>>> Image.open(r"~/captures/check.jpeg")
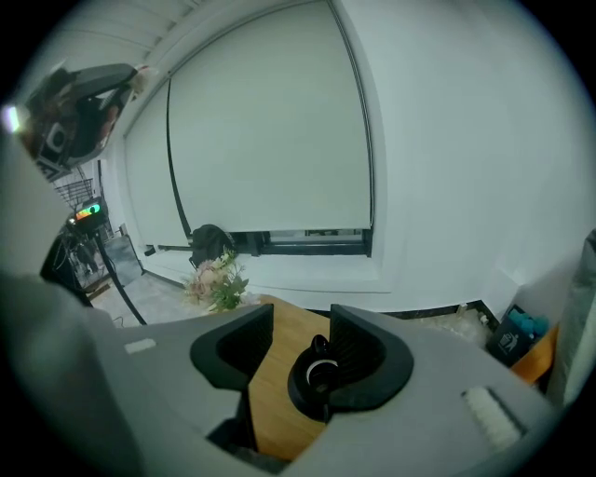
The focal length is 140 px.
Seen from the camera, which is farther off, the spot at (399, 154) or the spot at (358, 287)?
The spot at (358, 287).

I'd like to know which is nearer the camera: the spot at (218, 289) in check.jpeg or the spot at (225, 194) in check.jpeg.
The spot at (218, 289) in check.jpeg.

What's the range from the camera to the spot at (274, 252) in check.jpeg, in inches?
45.8 inches.

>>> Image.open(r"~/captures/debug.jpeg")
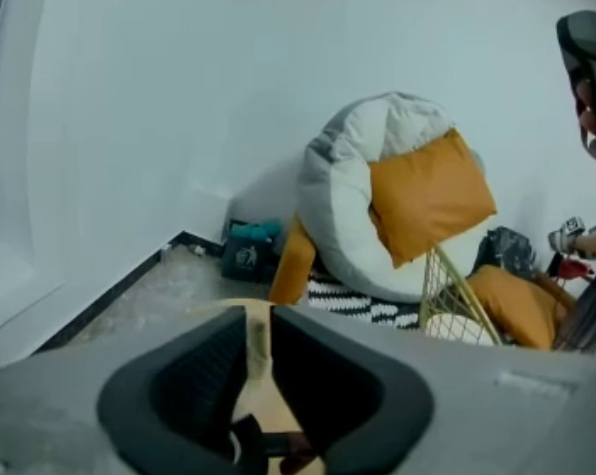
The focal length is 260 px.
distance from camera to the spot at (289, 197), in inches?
58.0 inches.

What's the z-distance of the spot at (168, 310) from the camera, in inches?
41.6 inches.

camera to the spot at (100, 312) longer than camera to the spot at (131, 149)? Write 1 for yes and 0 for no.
1

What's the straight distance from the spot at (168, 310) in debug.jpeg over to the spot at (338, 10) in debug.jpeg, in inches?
67.2 inches.

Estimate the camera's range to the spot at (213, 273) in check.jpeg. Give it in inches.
13.3 inches.

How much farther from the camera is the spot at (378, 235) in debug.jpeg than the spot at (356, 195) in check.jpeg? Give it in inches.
6.3 inches.

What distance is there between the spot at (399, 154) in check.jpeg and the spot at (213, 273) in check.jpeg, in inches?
32.1 inches.

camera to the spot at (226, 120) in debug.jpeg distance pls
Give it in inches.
49.4 inches.

